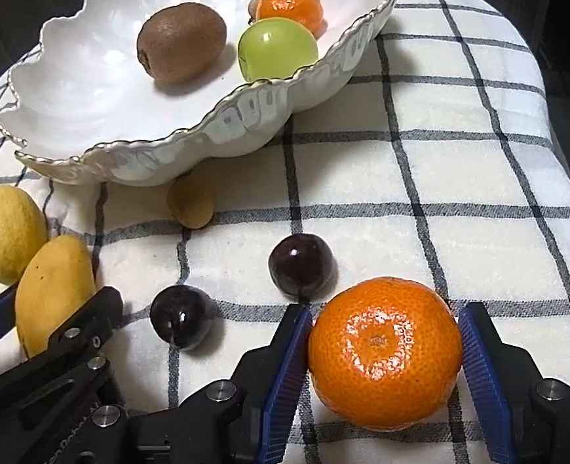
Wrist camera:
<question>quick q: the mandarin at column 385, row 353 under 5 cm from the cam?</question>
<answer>no</answer>
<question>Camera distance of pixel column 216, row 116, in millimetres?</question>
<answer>157 mm</answer>
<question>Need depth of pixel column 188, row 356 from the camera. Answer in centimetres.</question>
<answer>17.6 cm</answer>
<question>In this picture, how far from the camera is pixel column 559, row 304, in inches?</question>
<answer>5.8 in</answer>
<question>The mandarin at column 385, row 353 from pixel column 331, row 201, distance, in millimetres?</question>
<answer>116 mm</answer>
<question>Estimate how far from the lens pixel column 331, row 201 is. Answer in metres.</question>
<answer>0.204 m</answer>
